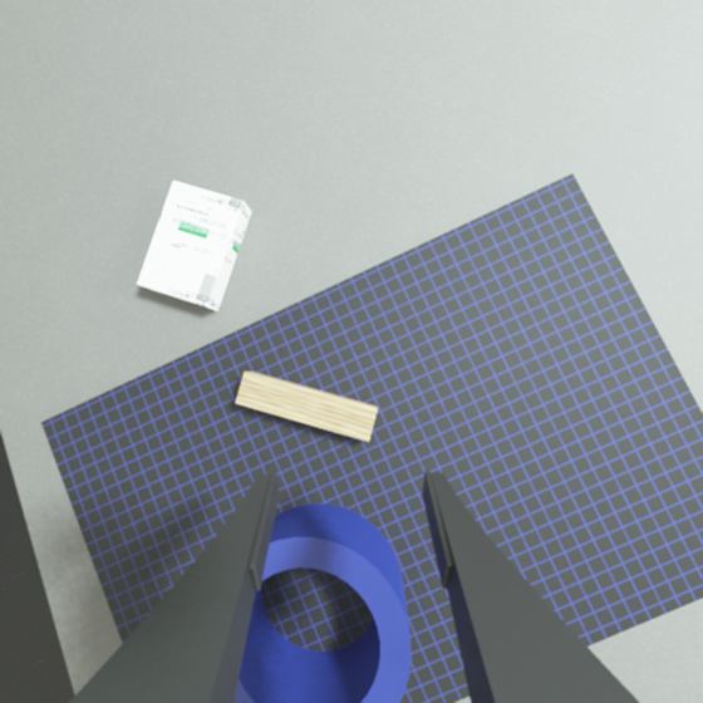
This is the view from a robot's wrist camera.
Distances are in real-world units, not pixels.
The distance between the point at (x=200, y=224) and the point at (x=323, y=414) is 15 cm.
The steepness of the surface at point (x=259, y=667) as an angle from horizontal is 90 deg.
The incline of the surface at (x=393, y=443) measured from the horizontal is 0 deg.
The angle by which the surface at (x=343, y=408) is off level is 1 deg.
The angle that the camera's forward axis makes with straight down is 5 deg.
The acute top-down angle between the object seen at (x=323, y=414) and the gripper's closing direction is 16 deg.
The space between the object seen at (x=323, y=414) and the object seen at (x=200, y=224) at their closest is 5 cm.
